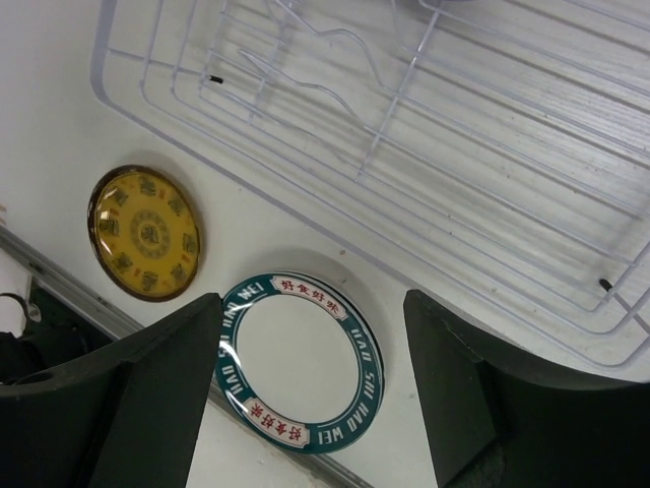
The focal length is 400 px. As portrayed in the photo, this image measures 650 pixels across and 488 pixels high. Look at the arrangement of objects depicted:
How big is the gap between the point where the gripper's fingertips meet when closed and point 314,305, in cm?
21.6

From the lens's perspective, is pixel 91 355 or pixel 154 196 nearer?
pixel 91 355

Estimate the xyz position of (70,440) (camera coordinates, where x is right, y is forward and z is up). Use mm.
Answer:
(-40, 62, -30)

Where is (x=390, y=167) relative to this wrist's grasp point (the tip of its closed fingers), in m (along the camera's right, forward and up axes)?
(0.057, 0.177, 0.084)

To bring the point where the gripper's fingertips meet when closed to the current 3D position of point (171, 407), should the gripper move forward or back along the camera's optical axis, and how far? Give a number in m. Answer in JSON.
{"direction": "back", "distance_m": 0.049}

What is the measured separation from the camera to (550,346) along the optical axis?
0.30 meters

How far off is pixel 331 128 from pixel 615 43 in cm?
20.2

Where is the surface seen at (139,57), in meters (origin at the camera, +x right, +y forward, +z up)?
(-0.190, 0.402, 0.192)

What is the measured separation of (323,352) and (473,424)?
0.30 meters

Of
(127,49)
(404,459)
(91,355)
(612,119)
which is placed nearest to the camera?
(91,355)

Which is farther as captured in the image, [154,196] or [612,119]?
[154,196]

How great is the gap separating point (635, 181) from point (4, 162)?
2.282ft

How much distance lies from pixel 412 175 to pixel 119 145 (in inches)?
12.90

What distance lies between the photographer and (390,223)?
0.34m

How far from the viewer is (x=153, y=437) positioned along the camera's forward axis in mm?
90

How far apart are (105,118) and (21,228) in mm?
235

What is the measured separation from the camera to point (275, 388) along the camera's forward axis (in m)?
0.40

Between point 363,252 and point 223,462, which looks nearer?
point 363,252

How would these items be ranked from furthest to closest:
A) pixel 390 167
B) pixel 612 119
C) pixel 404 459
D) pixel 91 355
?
1. pixel 404 459
2. pixel 390 167
3. pixel 612 119
4. pixel 91 355

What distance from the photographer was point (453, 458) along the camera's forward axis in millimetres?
93

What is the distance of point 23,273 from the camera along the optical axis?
0.56 m

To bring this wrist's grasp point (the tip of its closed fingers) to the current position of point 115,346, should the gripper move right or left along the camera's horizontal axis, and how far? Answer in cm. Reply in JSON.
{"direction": "left", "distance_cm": 4.5}

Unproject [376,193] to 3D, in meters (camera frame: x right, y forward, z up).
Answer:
(0.041, 0.333, 0.044)

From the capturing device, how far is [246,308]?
390mm

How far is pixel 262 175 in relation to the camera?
0.38 metres

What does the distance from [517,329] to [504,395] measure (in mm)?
277

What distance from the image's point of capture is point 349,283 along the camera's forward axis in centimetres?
36.2
